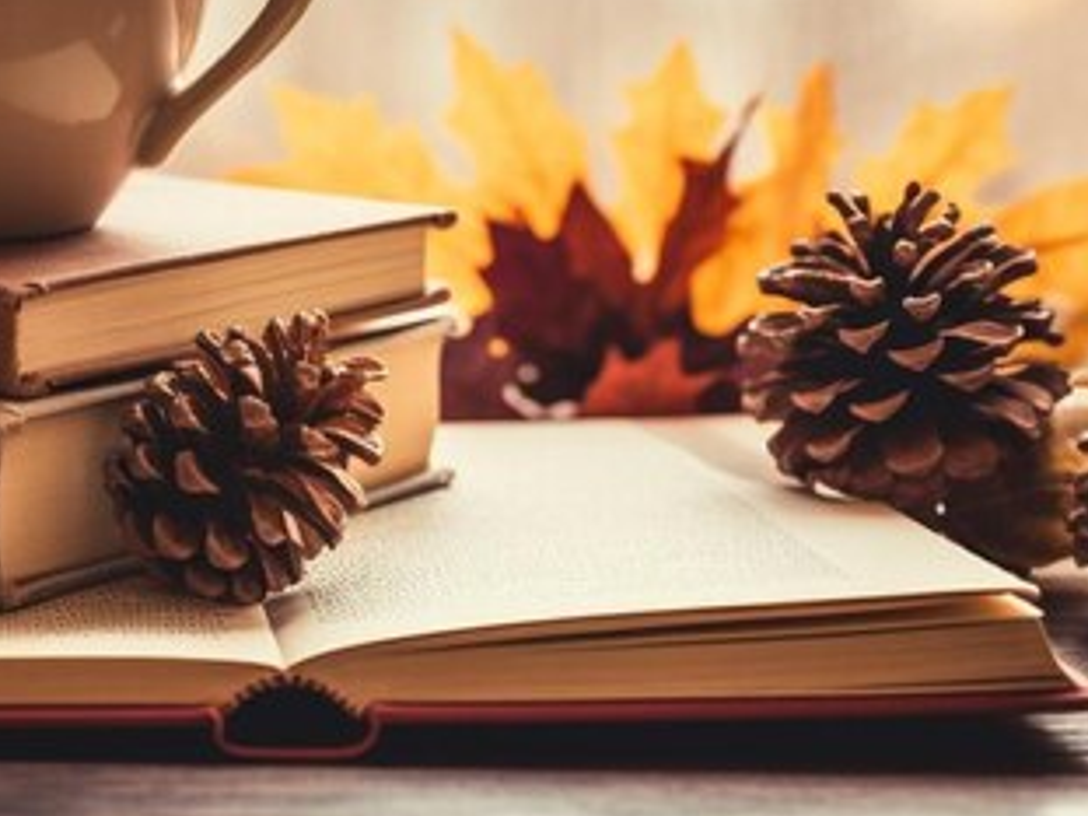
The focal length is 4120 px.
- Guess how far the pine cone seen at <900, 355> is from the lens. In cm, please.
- Depth: 80.2 centimeters.
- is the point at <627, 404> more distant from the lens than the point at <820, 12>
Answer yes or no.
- No
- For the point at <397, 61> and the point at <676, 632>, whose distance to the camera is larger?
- I'd go with the point at <397, 61>.
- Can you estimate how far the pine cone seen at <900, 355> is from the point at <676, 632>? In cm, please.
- About 9.6 centimeters.
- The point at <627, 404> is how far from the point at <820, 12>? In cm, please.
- Approximately 17.9 centimeters.
